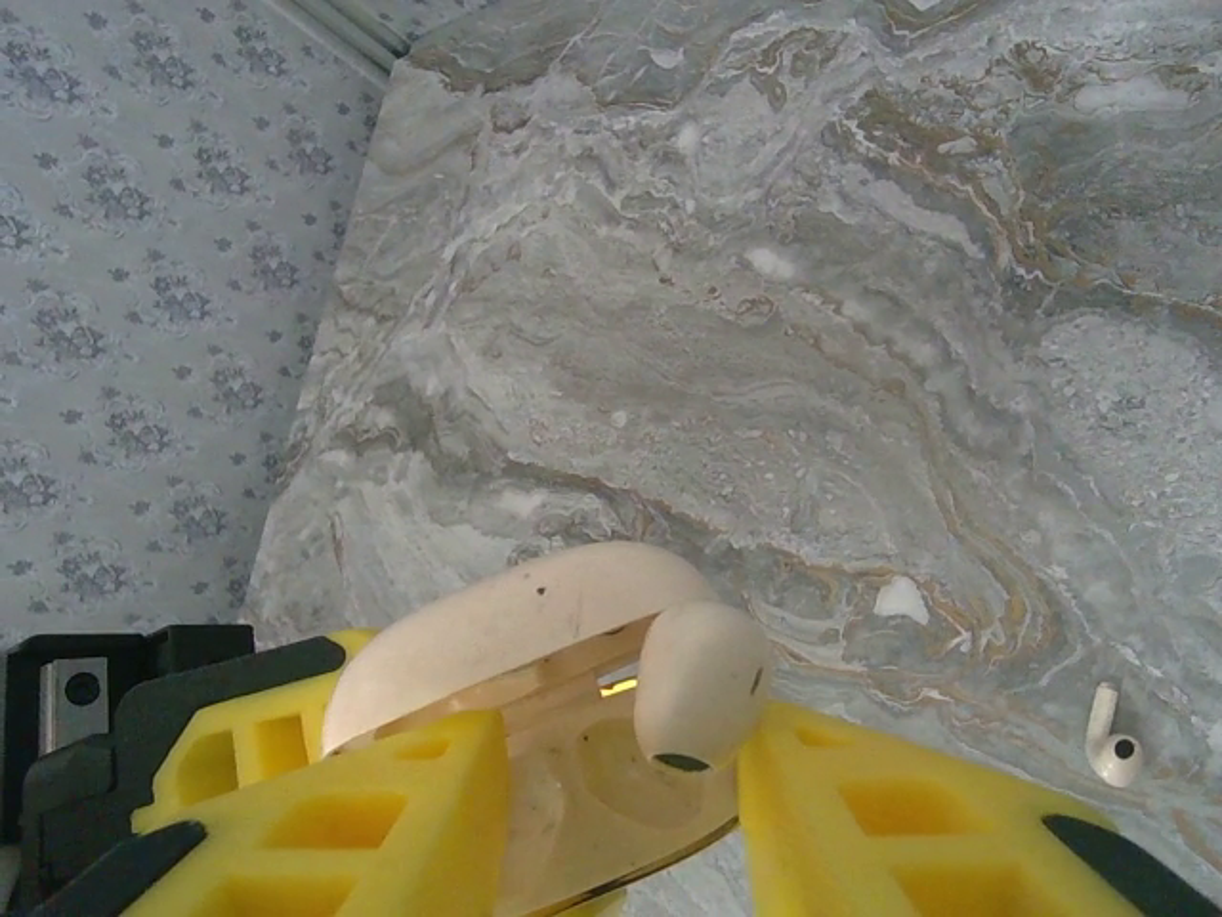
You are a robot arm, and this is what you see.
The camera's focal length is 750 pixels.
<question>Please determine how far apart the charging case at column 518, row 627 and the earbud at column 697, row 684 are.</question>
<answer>0.023m</answer>
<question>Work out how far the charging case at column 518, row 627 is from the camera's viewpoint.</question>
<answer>0.088m</answer>
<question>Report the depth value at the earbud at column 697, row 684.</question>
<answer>0.077m</answer>
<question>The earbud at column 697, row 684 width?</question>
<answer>0.014m</answer>
